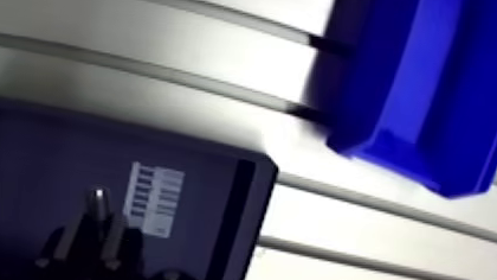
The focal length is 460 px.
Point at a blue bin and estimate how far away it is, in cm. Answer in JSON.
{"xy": [424, 114], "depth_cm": 30.7}
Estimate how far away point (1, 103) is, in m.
0.275
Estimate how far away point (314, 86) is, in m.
0.302
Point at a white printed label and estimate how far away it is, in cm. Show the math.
Position in the image: (156, 182)
Opposite edges: (144, 232), (159, 167)
Apparent size = √((159 − 144)² + (232 − 167)²) = 67 px
Real size ≈ 4.9 cm
Distance = focal length × real size ÷ apparent size = 460 × 4.9 ÷ 67 = 33.6 cm
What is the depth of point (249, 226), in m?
0.302
